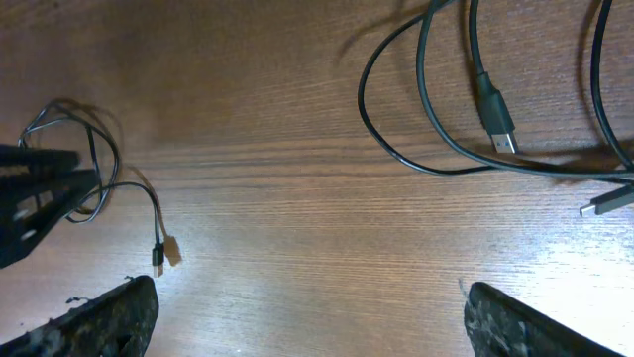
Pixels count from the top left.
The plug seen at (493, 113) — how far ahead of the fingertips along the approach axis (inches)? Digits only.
4.5

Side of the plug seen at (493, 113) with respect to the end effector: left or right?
right

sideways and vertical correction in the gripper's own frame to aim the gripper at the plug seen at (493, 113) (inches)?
right: 4.1, then up: 1.1

